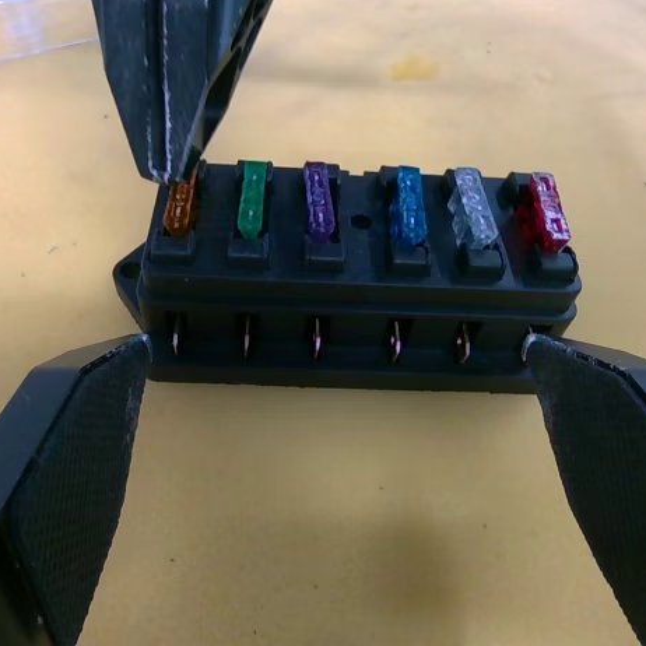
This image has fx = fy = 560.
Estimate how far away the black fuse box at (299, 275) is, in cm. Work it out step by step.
Actual size ≈ 10.7 cm
Edge pixels: (115, 270), (579, 283)
Size in the image = √((579 − 115)² + (283 − 270)²) = 464 px
Depth = focal length × actual size ÷ size in the image = 560 × 10.7 ÷ 464 = 12.9 cm
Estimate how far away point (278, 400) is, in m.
0.128
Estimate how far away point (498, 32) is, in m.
0.230
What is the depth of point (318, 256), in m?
0.113
